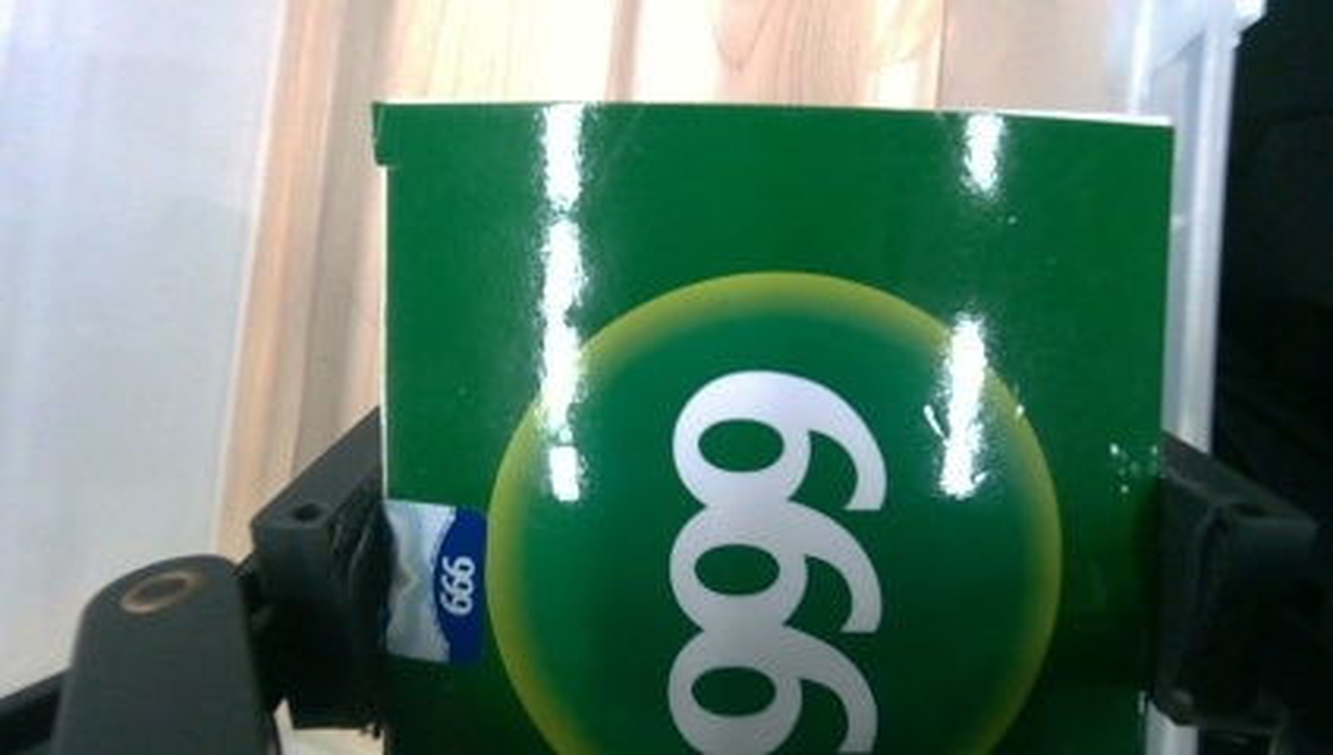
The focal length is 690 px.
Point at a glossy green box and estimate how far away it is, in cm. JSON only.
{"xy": [774, 325], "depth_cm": 6.8}
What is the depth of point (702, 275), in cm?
6.8
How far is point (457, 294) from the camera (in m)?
0.069
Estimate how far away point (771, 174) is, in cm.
6.7
